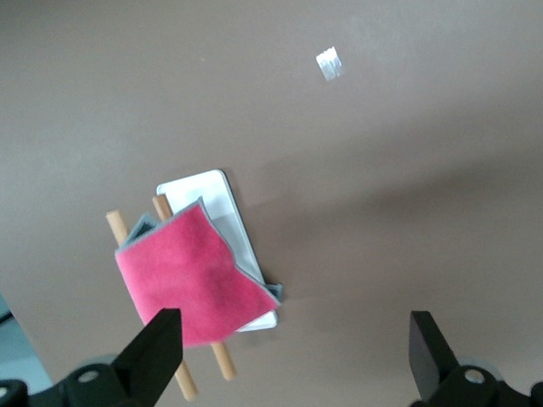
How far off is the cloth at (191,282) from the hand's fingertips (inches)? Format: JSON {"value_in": 12.3}
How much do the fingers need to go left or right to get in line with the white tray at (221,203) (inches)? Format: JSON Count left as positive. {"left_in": 5.0}
